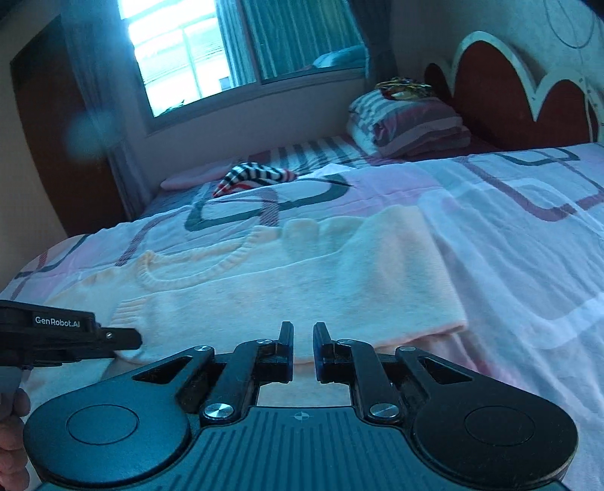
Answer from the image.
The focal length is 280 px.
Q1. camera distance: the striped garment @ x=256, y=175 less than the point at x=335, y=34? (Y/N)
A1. Y

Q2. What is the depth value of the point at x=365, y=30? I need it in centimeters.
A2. 131.6 cm

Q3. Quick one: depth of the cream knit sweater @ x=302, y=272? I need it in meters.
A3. 0.250 m

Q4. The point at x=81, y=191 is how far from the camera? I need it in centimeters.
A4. 174.1 cm

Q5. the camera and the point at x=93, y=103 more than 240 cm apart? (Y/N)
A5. N

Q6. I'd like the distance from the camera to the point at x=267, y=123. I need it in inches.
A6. 67.7 in

